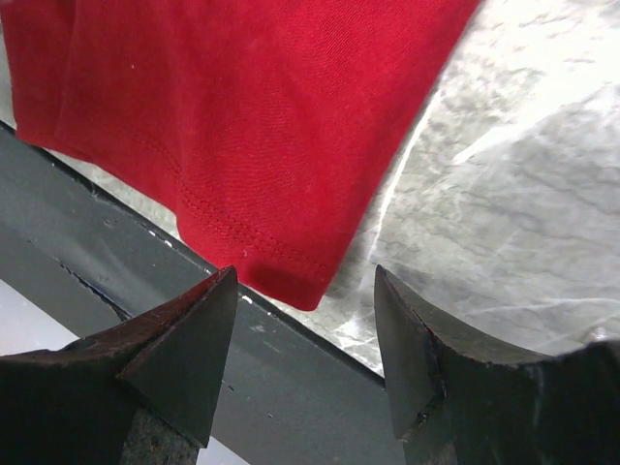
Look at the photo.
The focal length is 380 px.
- How far from the camera would you say the spot at (x=275, y=69) is?
- The z-distance from the camera to the spot at (x=275, y=69) is 14 centimetres.
- How far from the camera would you say the spot at (x=453, y=74) is?
- The z-distance from the camera to the spot at (x=453, y=74) is 12 centimetres.
- How far from the camera would you say the spot at (x=186, y=422) is?
- The z-distance from the camera to the spot at (x=186, y=422) is 9 centimetres.
- How far from the camera would you say the spot at (x=287, y=277) is?
- The z-distance from the camera to the spot at (x=287, y=277) is 16 centimetres.
- How far from the camera would you say the spot at (x=110, y=53) is?
- The z-distance from the camera to the spot at (x=110, y=53) is 16 centimetres.
- How far from the camera would you say the spot at (x=146, y=47) is?
- The z-distance from the camera to the spot at (x=146, y=47) is 15 centimetres.
- the spot at (x=547, y=289) further than 20 centimetres from cam
Yes or no?
- No
- how far between the spot at (x=453, y=74) and the spot at (x=547, y=289)
- The spot at (x=453, y=74) and the spot at (x=547, y=289) sit about 8 centimetres from each other.
